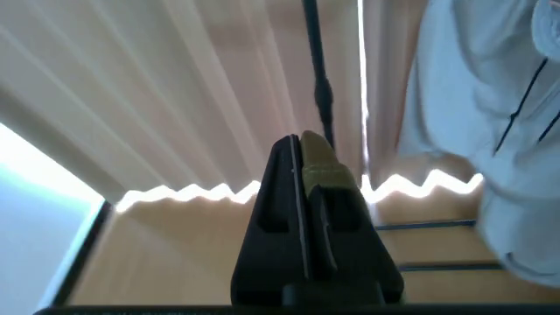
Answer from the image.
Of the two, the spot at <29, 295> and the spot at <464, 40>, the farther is the spot at <29, 295>.
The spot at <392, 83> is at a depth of 809 mm.
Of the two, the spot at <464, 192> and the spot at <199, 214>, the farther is the spot at <199, 214>.
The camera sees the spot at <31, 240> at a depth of 1203 mm.
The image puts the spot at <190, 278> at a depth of 1220 mm.
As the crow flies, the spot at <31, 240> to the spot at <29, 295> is 229 mm.
